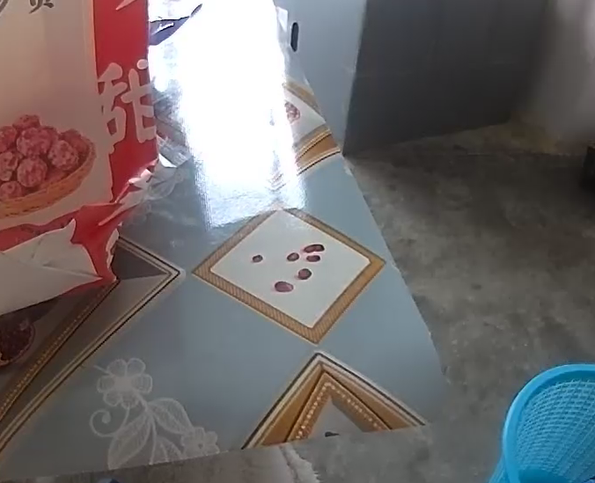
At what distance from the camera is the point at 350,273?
0.846 feet

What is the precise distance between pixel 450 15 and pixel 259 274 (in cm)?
99.0

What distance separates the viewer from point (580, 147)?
1.280m

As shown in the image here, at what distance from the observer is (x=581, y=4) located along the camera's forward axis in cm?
111.9

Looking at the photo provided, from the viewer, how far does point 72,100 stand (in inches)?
9.24

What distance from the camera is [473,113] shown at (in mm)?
1281

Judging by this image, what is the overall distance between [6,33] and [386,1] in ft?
2.880

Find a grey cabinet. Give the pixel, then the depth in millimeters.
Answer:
[414, 41], 1041 millimeters

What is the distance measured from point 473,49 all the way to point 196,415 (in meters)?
1.156

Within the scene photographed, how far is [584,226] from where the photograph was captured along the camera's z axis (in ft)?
3.493

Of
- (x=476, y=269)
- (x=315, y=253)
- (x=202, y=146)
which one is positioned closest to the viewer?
(x=315, y=253)

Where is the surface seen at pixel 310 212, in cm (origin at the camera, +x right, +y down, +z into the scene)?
(0.7, -1.6, 29.0)

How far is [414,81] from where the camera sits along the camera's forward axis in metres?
1.115

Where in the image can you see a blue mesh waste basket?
[594, 464]

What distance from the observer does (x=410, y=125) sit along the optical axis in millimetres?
1196

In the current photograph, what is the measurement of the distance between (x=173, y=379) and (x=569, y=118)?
1.314m

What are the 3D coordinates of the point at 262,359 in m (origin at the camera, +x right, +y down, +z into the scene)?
(-0.015, 0.048, 0.217)

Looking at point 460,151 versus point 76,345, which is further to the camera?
point 460,151

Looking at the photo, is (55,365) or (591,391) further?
(591,391)
